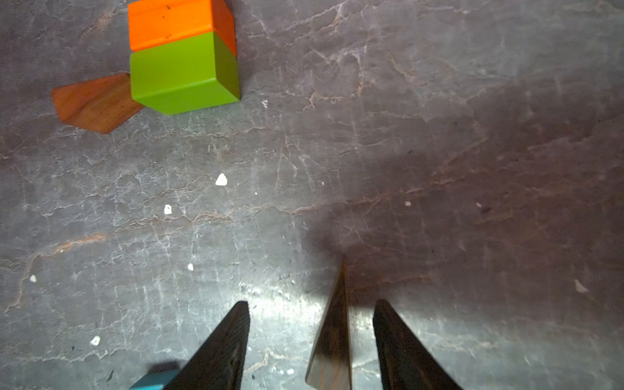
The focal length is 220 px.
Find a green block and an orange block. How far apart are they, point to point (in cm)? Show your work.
Green block: at (185, 72), depth ≈ 13.2 cm
Orange block: at (163, 20), depth ≈ 13.6 cm
Difference across the image ≈ 3.6 cm
Depth difference = 13.6 − 13.2 = 0.4 cm
Total distance = √(difference across the image² + depth difference²) = √(3.6² + 0.4²) = 3.6 cm
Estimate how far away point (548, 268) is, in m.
0.12
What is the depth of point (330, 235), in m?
0.14
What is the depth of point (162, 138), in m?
0.17
